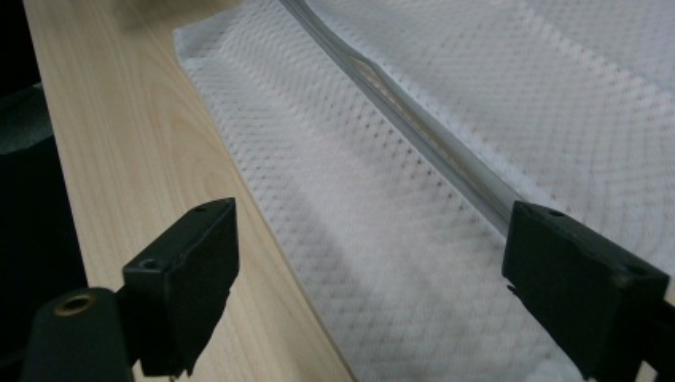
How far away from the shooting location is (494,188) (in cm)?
14.6

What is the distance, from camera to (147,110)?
21.7 centimetres

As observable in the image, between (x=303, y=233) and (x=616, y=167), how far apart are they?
0.466 ft

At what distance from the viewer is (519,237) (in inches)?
3.48

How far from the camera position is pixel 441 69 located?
193 millimetres

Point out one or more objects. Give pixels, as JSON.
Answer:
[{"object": "mesh", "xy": [366, 239]}]

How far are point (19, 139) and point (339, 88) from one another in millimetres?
1472

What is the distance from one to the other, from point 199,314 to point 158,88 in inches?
7.91

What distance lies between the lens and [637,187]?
0.478ft

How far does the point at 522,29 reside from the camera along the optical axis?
20.2 cm

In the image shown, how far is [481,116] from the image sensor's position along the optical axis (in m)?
0.172

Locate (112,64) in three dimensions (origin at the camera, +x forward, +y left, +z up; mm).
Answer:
(249, 163, 92)

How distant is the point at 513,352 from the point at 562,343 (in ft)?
0.182

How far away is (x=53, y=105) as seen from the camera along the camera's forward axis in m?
0.234

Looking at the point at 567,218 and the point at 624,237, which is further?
the point at 624,237

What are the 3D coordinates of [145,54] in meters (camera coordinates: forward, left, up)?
(0.249, 0.139, 0.099)

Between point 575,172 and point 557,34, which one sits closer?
point 575,172

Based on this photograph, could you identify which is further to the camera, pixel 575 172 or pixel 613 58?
pixel 613 58
